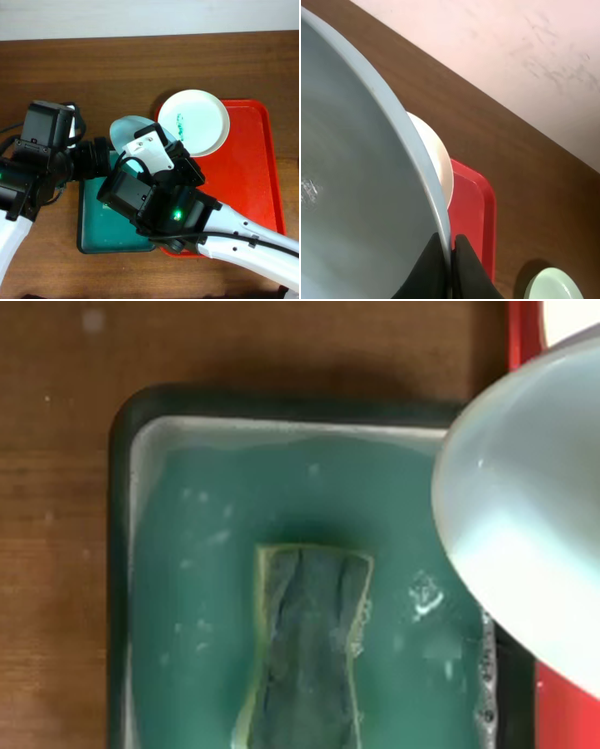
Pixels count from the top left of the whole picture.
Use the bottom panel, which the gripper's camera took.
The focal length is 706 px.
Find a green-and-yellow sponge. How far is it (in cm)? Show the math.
Pixel: (300, 654)
Edges: (255, 647), (358, 655)
Size in the image = √((358 − 255)² + (655 − 647)²) = 103 px
Real size ≈ 4.5 cm
Depth = focal length × real size / size in the image = 706 × 4.5 / 103 = 30.8 cm
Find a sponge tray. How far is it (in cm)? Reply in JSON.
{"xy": [139, 683], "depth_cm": 31.2}
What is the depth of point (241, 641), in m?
0.323
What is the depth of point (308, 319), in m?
0.351
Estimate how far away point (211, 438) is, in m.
0.326
